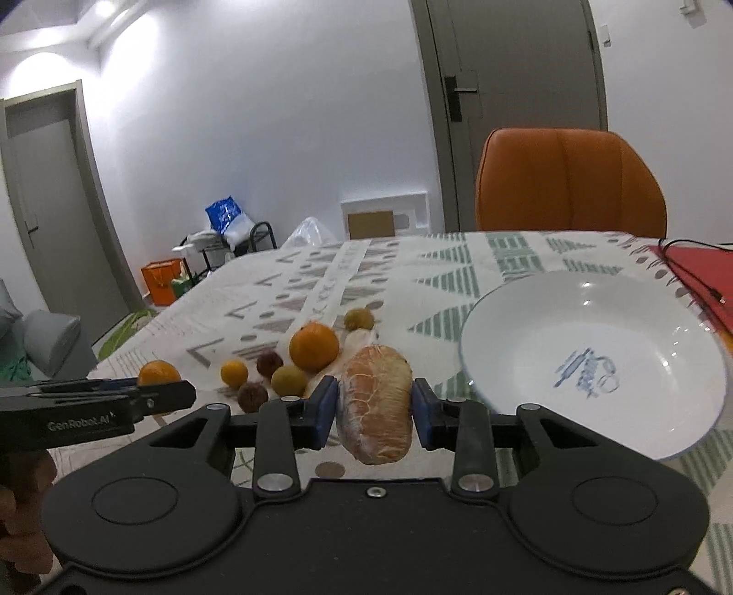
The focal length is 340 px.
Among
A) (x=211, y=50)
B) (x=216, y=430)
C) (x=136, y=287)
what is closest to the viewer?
(x=216, y=430)

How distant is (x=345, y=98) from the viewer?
149.3cm

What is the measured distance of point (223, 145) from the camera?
1.733 meters

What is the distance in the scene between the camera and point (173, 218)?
2050mm

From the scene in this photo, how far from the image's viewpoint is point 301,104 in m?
1.544

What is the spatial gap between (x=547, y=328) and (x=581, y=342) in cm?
3.2

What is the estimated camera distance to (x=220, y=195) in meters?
1.903

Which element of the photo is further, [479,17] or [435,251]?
[479,17]

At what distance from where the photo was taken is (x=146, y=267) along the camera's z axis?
7.167 ft

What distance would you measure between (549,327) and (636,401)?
0.104 m

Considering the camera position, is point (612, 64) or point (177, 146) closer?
point (612, 64)

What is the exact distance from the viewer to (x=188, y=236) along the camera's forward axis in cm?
193.1

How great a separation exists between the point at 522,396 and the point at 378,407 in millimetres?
145

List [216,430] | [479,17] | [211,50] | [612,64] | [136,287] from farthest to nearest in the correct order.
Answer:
1. [136,287]
2. [211,50]
3. [479,17]
4. [612,64]
5. [216,430]

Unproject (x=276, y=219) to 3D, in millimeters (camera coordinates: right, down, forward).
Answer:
(-590, -485, 1918)

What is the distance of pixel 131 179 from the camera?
6.423 ft

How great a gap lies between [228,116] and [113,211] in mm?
1303

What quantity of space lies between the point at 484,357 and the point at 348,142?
5.390 ft

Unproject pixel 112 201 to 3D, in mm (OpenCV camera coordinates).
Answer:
(-2051, -785, 1981)

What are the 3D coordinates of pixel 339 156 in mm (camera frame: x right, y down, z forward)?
(-195, -756, 1662)

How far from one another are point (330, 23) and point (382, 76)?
1.371 ft

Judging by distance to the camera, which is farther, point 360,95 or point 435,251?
point 360,95

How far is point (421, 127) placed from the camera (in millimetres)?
1499
